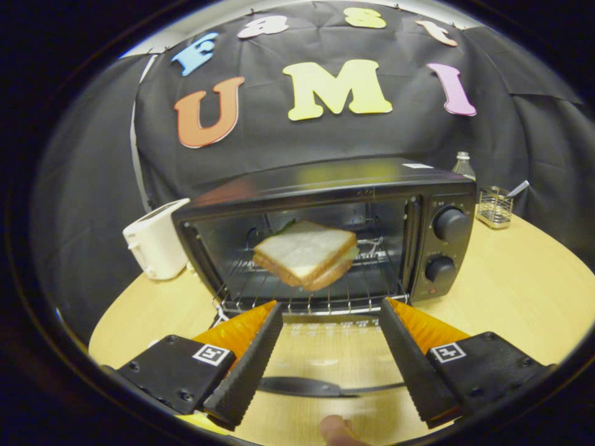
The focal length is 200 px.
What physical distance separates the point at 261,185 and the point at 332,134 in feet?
1.50

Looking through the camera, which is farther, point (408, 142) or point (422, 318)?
point (408, 142)

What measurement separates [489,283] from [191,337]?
1.594ft

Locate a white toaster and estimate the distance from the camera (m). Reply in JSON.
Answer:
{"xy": [157, 241], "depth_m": 0.378}

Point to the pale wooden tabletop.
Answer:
(524, 291)

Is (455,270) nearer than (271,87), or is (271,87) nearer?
(455,270)

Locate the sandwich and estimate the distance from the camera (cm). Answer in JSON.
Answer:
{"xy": [307, 254], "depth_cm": 23.3}

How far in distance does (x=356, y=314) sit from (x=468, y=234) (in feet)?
0.55

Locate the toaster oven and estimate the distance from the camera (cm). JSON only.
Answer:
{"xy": [331, 229], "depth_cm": 27.2}

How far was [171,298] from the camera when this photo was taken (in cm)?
34.9

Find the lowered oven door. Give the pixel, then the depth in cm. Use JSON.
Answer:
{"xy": [325, 347], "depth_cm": 19.8}

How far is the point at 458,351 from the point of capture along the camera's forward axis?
0.05 m

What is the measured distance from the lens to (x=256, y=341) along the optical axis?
9.3 centimetres

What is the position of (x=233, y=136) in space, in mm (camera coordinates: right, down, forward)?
(-228, -335, 613)

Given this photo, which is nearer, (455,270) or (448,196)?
(448,196)

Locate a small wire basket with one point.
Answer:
(494,207)

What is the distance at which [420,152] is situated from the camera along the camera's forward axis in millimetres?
547

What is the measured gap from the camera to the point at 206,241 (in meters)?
0.23

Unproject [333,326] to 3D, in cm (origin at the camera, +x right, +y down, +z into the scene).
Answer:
(4.2, 15.4, 22.8)

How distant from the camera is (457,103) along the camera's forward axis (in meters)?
0.44

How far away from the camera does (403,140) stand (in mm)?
544

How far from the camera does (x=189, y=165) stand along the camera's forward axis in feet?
2.15

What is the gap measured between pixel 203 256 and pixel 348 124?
587 mm
